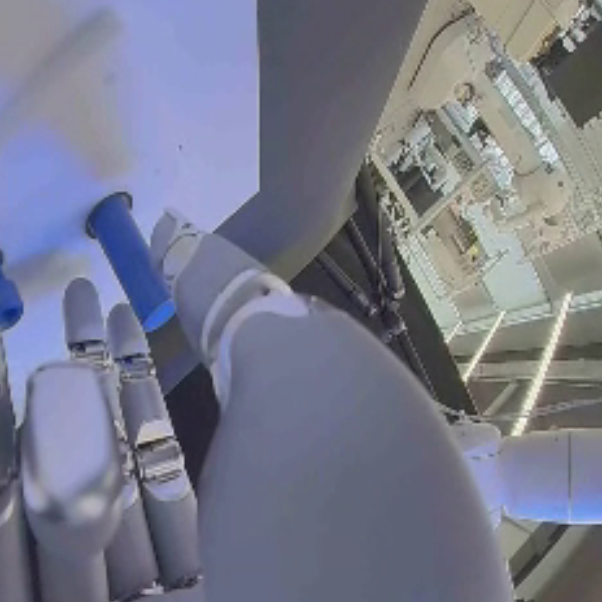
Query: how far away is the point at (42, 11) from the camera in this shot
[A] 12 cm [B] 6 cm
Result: B
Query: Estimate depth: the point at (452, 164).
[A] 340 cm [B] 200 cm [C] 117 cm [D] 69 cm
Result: A
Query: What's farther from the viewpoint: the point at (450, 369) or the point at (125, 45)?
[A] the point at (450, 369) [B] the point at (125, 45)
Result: A
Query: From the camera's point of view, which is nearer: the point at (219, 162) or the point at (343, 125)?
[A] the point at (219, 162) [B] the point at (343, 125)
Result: A
